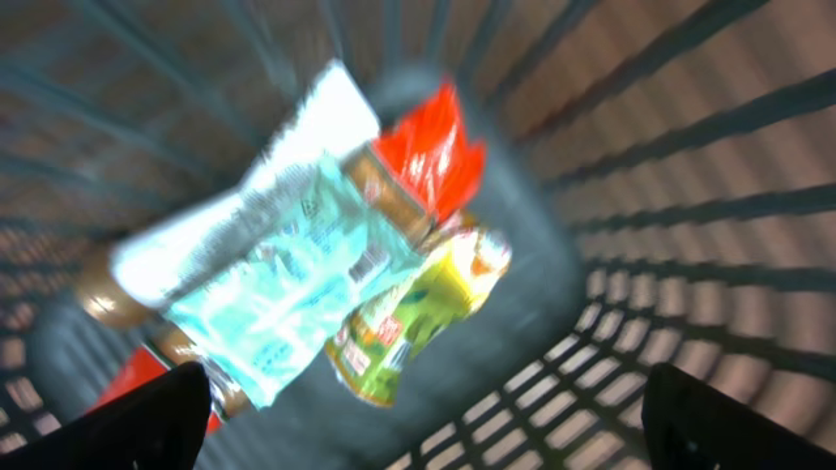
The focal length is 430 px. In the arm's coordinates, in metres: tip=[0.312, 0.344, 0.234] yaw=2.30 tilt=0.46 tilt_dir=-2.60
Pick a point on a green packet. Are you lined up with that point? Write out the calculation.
Green packet: pixel (389, 328)
Going straight down, the gripper lands at: (393, 291)
Error right in the picture ≈ -0.002 m
Error up in the picture ≈ -0.021 m
Picture right, in the arm's axes = (cos(yaw), sin(yaw)) = (cos(2.30), sin(2.30)) = (-0.666, 0.746)
Picture up, in the arm's axes = (-sin(yaw), cos(yaw)) = (-0.746, -0.666)
Move = error right · picture right + error up · picture up = -0.002 · (-0.666, 0.746) + (-0.021) · (-0.746, -0.666) = (0.017, 0.012) m
Target = tip + move = (0.312, 0.344) + (0.017, 0.012) = (0.329, 0.356) m
Distance to move = √(0.017² + 0.012²) = 0.021 m
Lined up (within 0.02 m)? 0.021 ≥ 0.02, so no
